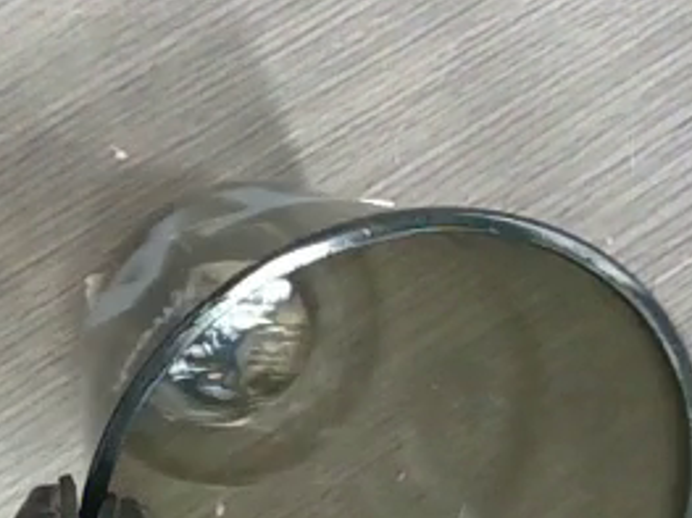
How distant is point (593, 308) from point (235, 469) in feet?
0.211

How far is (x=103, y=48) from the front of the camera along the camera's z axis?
0.215 m

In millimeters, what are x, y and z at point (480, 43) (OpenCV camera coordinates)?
(27, -46, 263)

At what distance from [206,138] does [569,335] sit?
87 mm

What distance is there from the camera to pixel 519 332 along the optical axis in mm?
187

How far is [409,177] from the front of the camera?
262mm

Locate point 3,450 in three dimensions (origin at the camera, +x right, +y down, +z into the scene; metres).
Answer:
(-0.070, 0.039, 0.223)

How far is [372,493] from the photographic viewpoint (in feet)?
0.646

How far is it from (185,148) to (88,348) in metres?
0.045

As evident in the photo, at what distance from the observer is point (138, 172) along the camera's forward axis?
22.5 centimetres

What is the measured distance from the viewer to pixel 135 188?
0.739 feet

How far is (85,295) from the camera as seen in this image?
0.739 ft

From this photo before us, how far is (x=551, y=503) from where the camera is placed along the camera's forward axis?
0.615ft

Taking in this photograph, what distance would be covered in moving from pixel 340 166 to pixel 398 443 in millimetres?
74

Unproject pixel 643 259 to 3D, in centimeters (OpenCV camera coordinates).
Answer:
(7.2, 0.1, 30.7)

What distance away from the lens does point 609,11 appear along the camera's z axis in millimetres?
280
